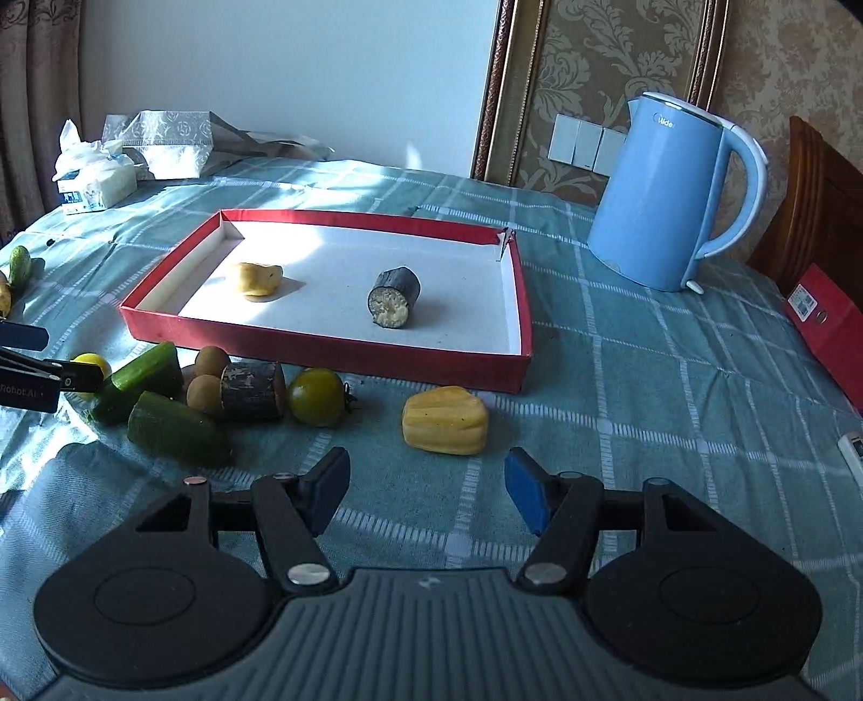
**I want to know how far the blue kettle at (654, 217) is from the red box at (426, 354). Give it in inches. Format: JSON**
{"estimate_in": 13.5}

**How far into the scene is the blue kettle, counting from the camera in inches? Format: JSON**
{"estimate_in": 15.6}

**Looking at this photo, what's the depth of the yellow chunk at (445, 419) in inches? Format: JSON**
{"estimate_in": 8.7}

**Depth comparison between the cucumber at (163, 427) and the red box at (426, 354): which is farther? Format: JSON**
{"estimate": "red box"}

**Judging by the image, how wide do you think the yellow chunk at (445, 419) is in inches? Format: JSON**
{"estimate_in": 1.9}

